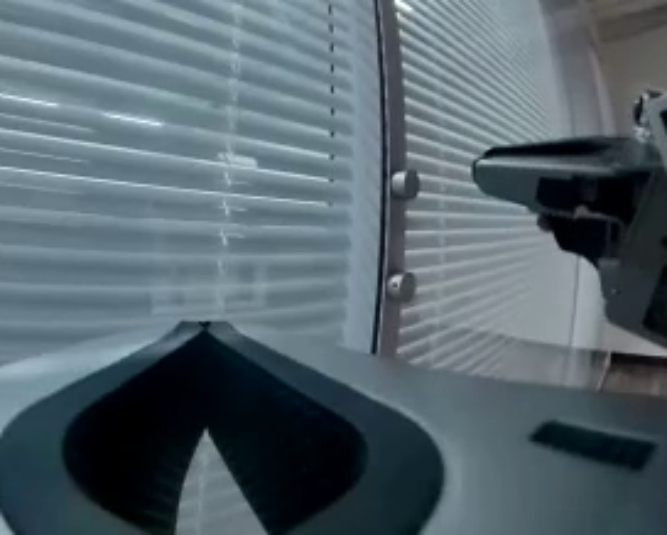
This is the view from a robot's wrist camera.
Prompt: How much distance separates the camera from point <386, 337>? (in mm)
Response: 380 millimeters

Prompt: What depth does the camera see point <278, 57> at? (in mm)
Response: 247 millimeters

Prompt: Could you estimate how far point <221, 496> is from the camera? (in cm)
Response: 25.8 centimeters

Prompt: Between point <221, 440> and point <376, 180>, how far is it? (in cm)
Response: 27.3 centimeters

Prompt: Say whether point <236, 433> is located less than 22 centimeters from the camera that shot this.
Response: yes

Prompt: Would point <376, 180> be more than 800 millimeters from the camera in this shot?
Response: no

